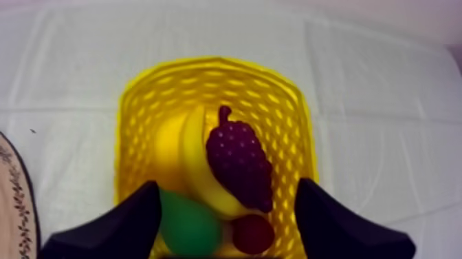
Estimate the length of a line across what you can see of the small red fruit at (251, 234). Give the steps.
Actual size ≈ 4.4 cm
Edge pixels: (232, 236), (274, 232)
Size in pixels = √((274 − 232)² + (236 − 232)²) = 42 px
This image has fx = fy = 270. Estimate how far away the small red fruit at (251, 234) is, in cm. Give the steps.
Depth = focal length × actual size / size in pixels = 270 × 4.4 / 42 = 28.3 cm
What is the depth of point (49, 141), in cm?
29.2
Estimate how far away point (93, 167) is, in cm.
29.6
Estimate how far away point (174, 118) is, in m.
0.325
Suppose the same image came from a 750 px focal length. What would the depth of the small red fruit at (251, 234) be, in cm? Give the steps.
Depth = focal length × actual size / size in pixels = 750 × 4.4 / 42 = 78.6 cm
